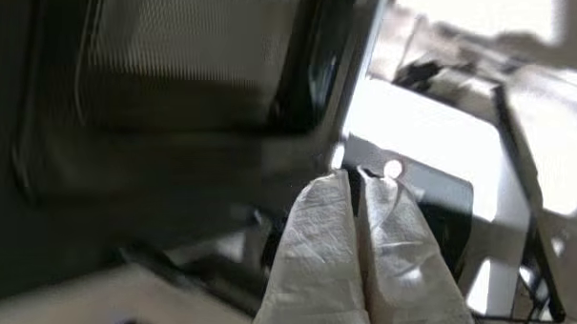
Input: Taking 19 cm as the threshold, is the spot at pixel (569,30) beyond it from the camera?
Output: yes
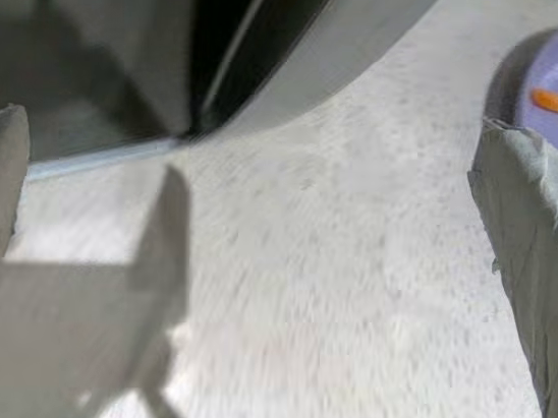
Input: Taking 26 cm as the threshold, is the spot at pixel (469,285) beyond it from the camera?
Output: yes
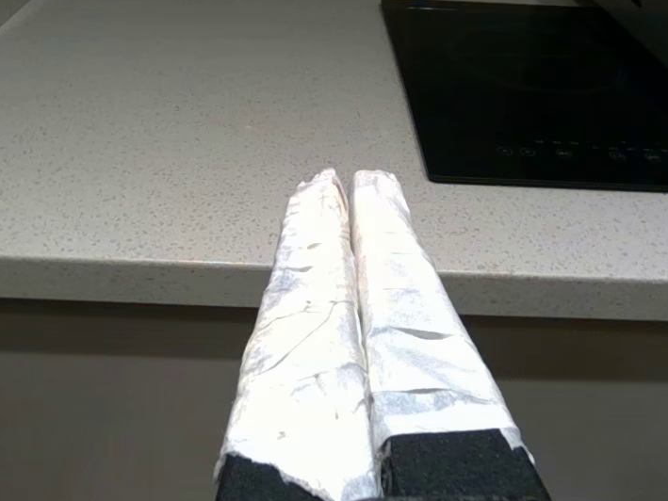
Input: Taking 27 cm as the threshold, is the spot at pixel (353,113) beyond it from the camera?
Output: yes
